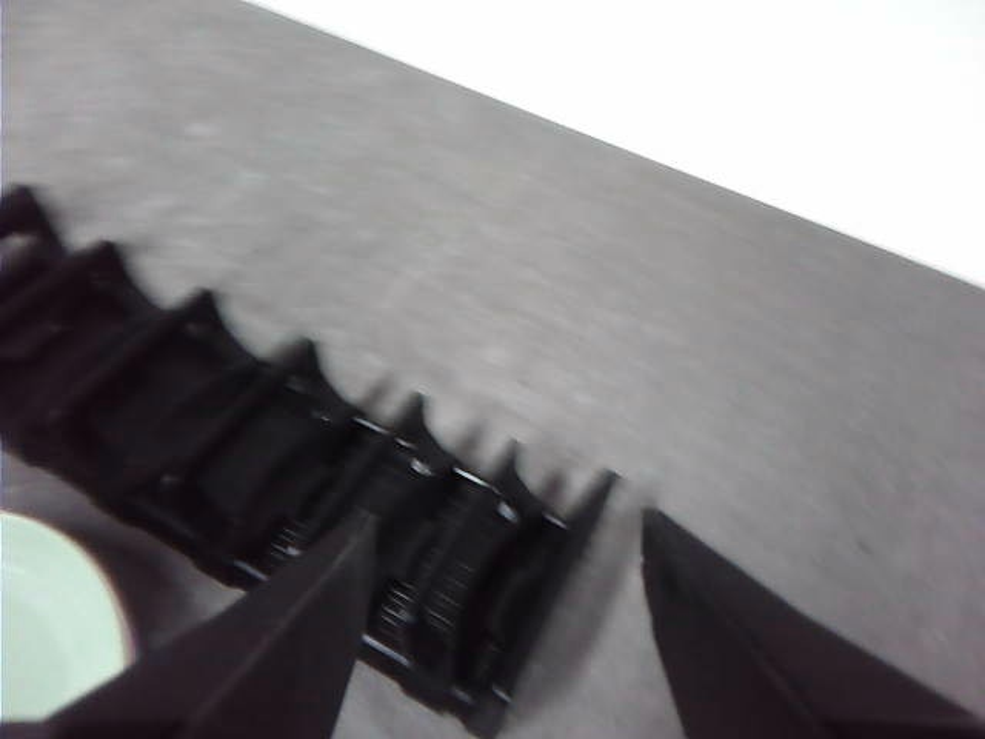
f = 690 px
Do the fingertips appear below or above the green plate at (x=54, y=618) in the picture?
Above.

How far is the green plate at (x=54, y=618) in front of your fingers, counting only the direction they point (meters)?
0.167 meters.

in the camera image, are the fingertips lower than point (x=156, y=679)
No.

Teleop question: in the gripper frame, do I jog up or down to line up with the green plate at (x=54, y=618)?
Down.

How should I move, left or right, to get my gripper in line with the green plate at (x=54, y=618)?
Left.

